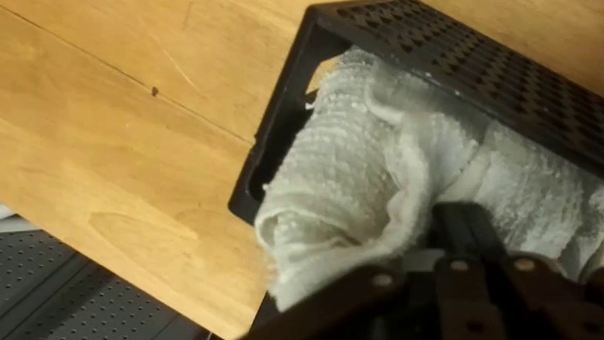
### If I'm looking through this camera, how far away is pixel column 468, row 194 in mm? Leave out the unit.
159

### How far does pixel column 589, row 161 lie from the point of view of this shot in mm? Leave out the unit.
152

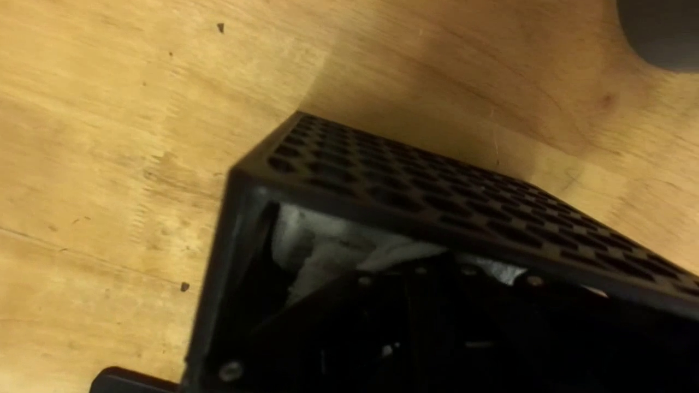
### If I'm looking through this camera, how far away is pixel column 674, row 24 in mm? Leave out the unit.
169

### How far does pixel column 424, row 51 lie from the point of view of this shot in mm? Leave out the unit.
197

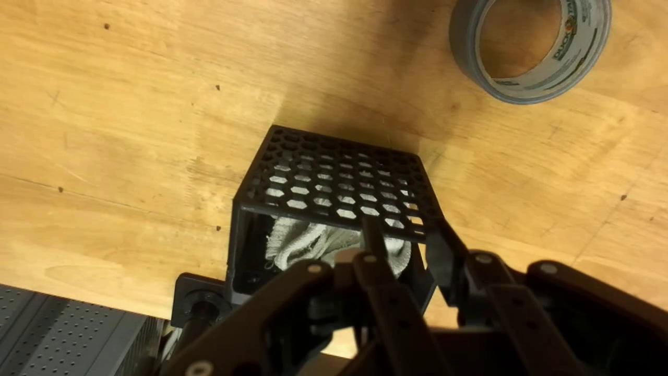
### If I'm looking through this camera, how far away is pixel column 440, row 349 in mm? Leave out the unit.
86

### How far does pixel column 293, row 128 lie from the point of view of this shot in mm? Leave out the unit.
333

